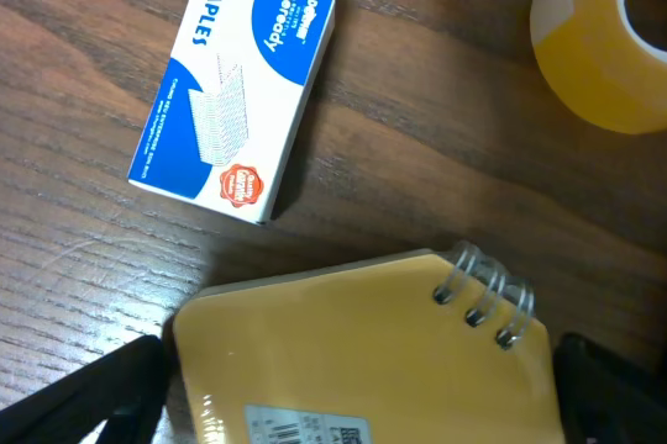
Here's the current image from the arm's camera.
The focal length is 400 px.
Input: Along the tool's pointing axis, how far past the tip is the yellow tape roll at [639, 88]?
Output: 0.8in
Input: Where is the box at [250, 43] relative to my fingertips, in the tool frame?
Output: 0.9in left, then 2.8in up, then 0.8in forward
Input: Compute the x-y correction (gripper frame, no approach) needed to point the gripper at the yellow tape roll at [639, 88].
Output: 2.5in right, then 2.4in up
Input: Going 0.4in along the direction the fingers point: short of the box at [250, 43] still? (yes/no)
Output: Yes
